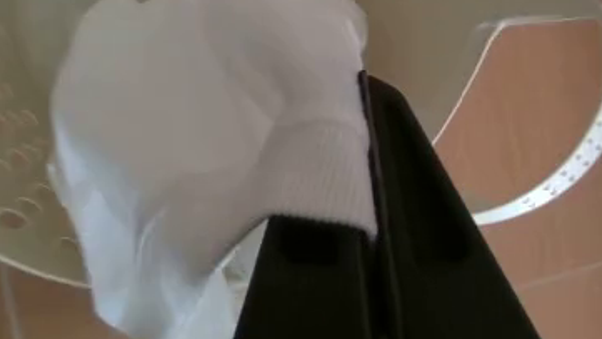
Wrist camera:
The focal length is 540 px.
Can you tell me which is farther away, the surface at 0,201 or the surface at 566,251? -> surface at 566,251
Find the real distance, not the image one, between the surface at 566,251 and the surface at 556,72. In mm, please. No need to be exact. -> 235
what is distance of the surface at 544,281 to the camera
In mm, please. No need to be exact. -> 714
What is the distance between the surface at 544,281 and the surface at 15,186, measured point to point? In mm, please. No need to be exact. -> 634
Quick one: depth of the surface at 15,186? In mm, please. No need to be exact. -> 339
